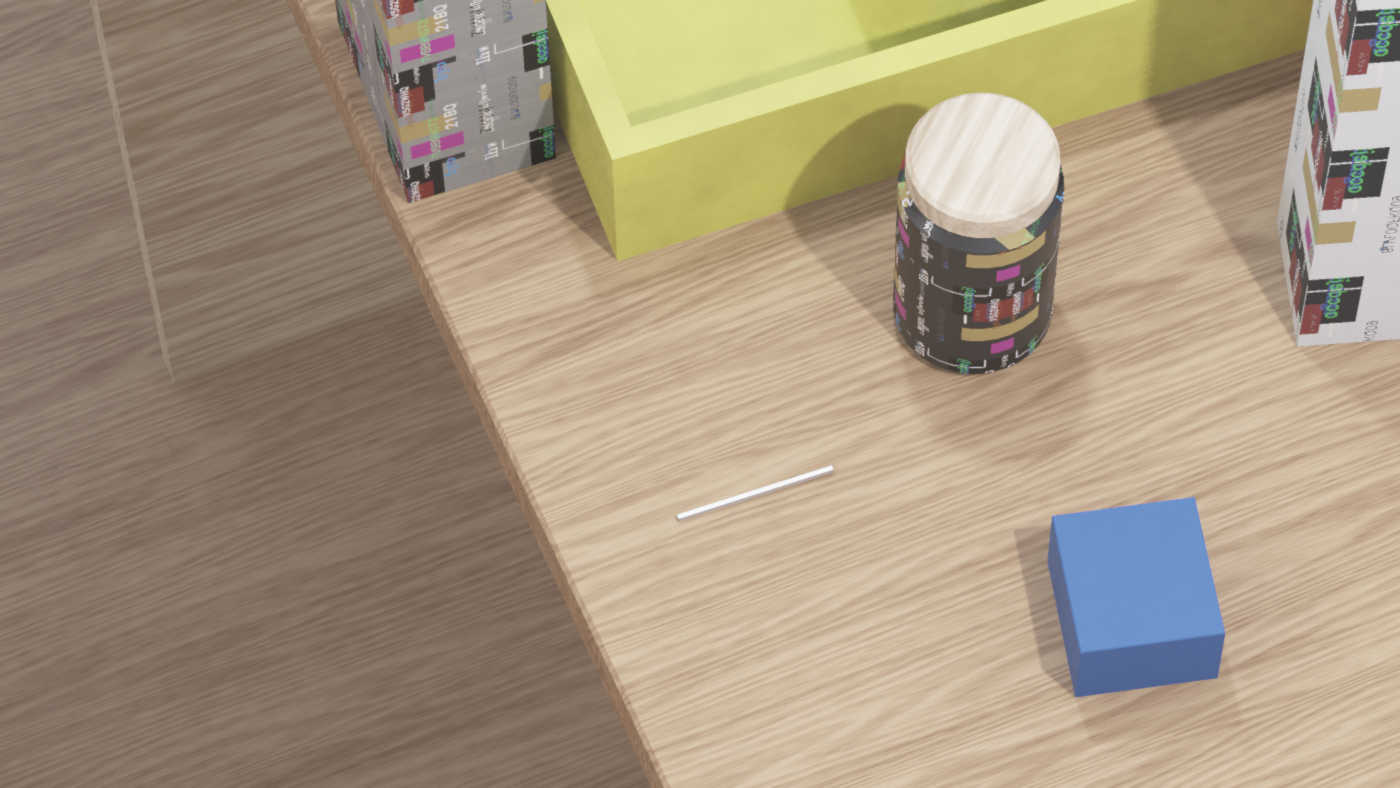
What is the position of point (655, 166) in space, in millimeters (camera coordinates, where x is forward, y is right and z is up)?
(1951, -17, 89)

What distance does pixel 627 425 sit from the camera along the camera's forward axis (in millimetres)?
1963

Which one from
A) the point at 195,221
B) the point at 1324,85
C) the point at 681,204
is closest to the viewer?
the point at 1324,85

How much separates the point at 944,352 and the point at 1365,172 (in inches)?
7.45

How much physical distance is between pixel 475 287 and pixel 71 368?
112.6cm

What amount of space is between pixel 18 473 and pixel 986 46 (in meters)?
1.219

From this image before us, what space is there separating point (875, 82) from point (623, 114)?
0.100 m

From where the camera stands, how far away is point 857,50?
2.047m

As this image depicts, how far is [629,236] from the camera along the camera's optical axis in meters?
1.988

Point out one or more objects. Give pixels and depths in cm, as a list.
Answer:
- jar (977, 233): 188.0 cm

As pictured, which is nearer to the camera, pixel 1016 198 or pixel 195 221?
pixel 1016 198

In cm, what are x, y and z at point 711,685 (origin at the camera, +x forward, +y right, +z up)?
(190.4, 0.4, -11.2)

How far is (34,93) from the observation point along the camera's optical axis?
125.34 inches

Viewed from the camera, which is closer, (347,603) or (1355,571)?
(1355,571)

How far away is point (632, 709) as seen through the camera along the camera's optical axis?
74.81 inches

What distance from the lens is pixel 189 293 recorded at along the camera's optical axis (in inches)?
117.98

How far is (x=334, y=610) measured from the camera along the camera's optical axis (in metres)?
2.993

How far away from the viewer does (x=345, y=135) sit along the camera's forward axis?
2.924 meters
